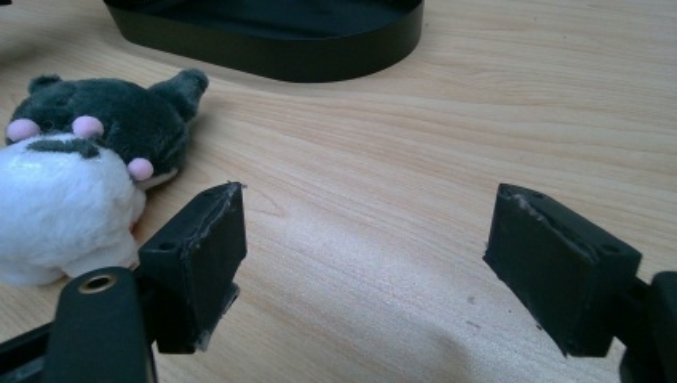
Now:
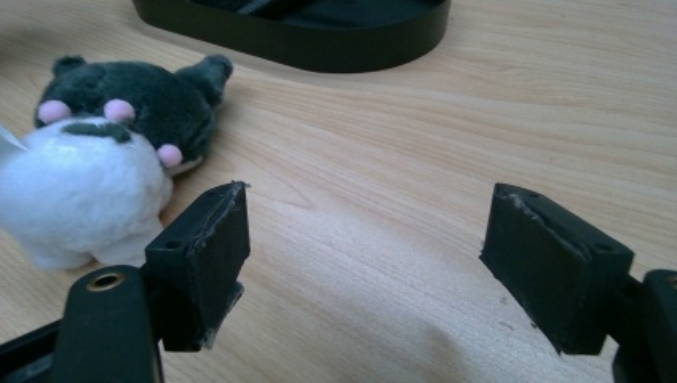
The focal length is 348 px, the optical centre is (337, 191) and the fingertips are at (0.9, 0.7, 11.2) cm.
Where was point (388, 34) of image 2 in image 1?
[361, 42]
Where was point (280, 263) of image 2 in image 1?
[251, 271]
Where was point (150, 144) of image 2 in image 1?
[120, 158]
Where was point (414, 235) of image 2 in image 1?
[384, 238]
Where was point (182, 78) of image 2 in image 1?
[155, 93]
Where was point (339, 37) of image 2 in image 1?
[312, 47]
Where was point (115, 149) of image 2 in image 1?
[82, 164]
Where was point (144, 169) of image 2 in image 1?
[112, 183]
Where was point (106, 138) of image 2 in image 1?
[72, 153]
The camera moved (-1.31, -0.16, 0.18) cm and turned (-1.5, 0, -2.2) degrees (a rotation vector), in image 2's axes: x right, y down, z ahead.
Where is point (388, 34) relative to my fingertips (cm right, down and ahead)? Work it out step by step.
In image 1: (361, 42)
Lens distortion: small
Corrected for the turn = (361, 42) rotated by (1.5, 0, 2.2) degrees = (367, 32)
Disparity in x = 367 - 388 = -21 px
Pixels from centre = 367 - 337 = 30 px
Depth = (focal length * move right - pixels from centre * move ahead) / disparity = (348 * (-1.31) - 30 * 0.18) / (-21) = (-455.88 - 5.4) / (-21) = -461.28 / (-21) = 22.0 cm
Right of the camera = (x - centre x) * depth / focal length = (388 - 337) * 22.0 / 348 = 3.2 cm
Down from the camera = (y - centre y) * depth / focal length = (34 - 191) * 22.0 / 348 = -9.9 cm
Offset = (right, down, depth) - fingertips = (3.2, -9.9, 22.0) - (0.9, 0.7, 11.2) = (2.3, -10.6, 10.8) cm
Between the fingers? no
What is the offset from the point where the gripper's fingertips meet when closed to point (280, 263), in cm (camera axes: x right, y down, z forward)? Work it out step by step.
In image 1: (251, 271)
Lens distortion: small
Corrected for the turn = (251, 271) rotated by (1.5, 0, 2.2) degrees = (249, 258)
Disparity in x = 249 - 280 = -31 px
Pixels from centre = 249 - 337 = -88 px
Depth = (focal length * move right - pixels from centre * move ahead) / disparity = (348 * (-1.31) - (-88) * 0.18) / (-31) = (-455.88 - (-15.84)) / (-31) = -440.04 / (-31) = 14.2 cm
Right of the camera = (x - centre x) * depth / focal length = (280 - 337) * 14.2 / 348 = -2.3 cm
Down from the camera = (y - centre y) * depth / focal length = (263 - 191) * 14.2 / 348 = 2.9 cm
Offset = (right, down, depth) - fingertips = (-2.3, 2.9, 14.2) - (0.9, 0.7, 11.2) = (-3.2, 2.2, 3.0) cm
Between the fingers? no
